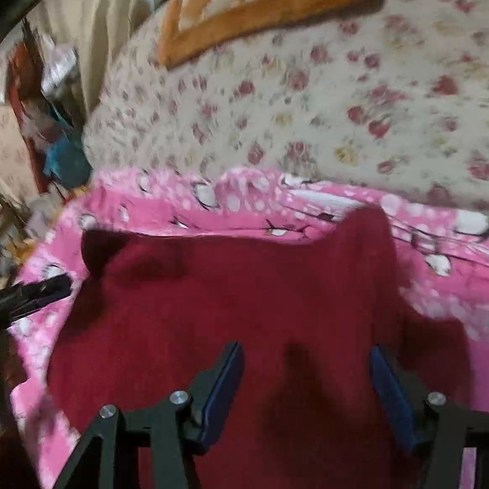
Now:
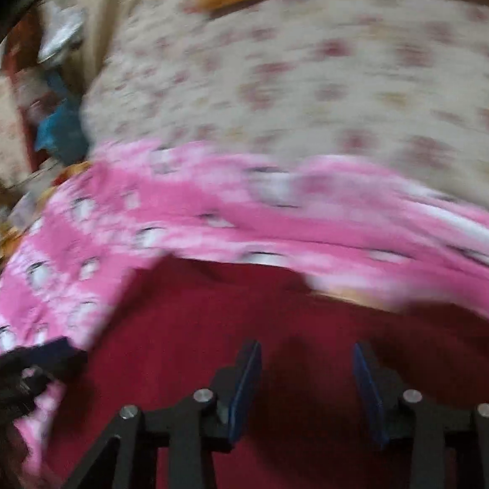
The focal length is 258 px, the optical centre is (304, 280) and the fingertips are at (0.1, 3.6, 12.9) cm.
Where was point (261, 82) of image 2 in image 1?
[203, 121]
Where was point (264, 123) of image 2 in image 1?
[205, 151]
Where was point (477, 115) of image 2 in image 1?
[343, 114]
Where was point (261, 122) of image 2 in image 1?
[204, 150]
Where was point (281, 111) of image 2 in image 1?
[215, 141]
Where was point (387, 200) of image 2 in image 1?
[273, 191]
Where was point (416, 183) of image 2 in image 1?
[292, 176]
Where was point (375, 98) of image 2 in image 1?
[272, 121]
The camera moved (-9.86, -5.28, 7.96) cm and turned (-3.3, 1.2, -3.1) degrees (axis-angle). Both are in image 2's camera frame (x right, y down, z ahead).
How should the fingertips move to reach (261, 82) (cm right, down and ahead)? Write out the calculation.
Match in image 1: (203, 121)
Lens distortion: too large to triangulate
Depth ≈ 21.5 cm
Right of the camera ≈ -4.6 cm
Down from the camera ≈ -21.4 cm
From the fingertips = (right, down, depth) - fingertips = (-4.6, -21.4, 21.5) - (0.1, 3.6, 12.9) = (-4.7, -25.0, 8.6) cm
Would closing now pinch that exact spot? no
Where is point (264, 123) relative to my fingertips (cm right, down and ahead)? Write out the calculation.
Match in image 1: (205, 151)
Lens distortion: too large to triangulate
Depth ≈ 22.6 cm
Right of the camera ≈ -4.1 cm
Down from the camera ≈ -16.1 cm
From the fingertips = (right, down, depth) - fingertips = (-4.1, -16.1, 22.6) - (0.1, 3.6, 12.9) = (-4.2, -19.7, 9.7) cm
Would closing now pinch that exact spot? no
